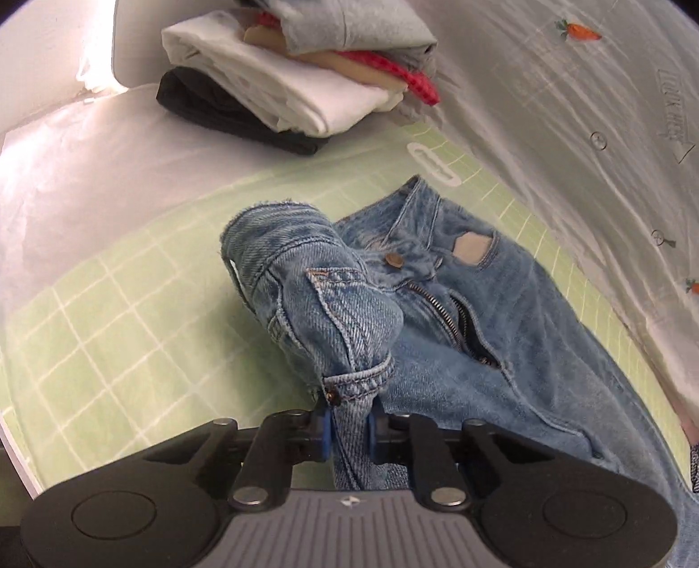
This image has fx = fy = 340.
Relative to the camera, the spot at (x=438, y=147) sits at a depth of 510 mm.
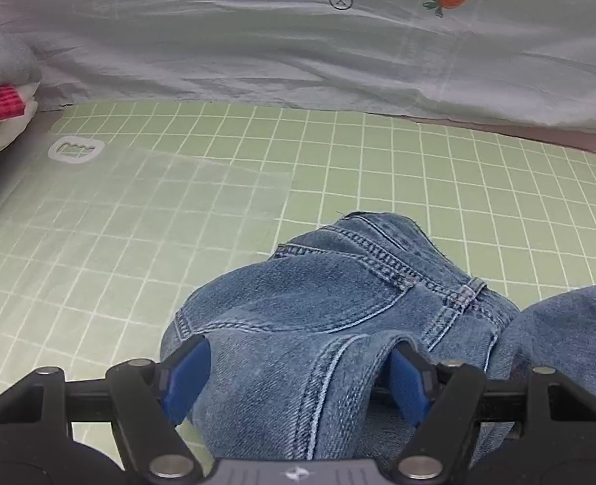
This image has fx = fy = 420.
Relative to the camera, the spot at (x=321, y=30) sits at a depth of 497 mm.
